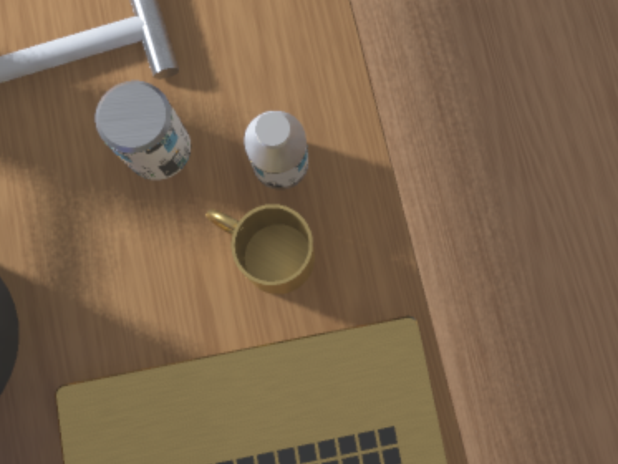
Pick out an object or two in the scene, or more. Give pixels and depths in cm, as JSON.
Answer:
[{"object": "mug", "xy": [270, 247], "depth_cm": 89.5}]

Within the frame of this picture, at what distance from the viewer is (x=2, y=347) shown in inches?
33.33

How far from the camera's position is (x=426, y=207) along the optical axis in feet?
5.711

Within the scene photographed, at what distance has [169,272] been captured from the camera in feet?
2.947

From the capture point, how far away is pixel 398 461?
85.3cm

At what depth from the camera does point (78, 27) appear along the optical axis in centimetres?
93.9

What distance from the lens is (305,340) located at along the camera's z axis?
2.865 feet

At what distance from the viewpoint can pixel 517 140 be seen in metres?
1.756

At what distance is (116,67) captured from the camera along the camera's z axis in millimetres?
931
